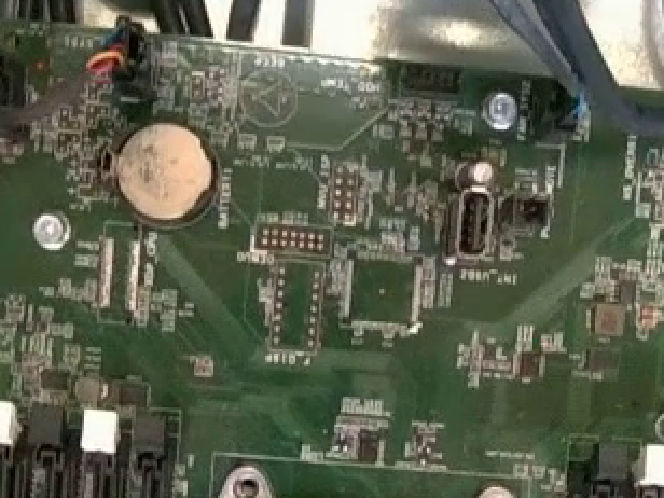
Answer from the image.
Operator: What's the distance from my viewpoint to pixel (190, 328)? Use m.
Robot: 0.187
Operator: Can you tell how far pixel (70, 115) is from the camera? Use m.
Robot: 0.190
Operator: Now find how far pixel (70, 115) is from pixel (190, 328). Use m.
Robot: 0.052
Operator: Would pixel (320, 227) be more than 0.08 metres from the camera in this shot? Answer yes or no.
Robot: Yes
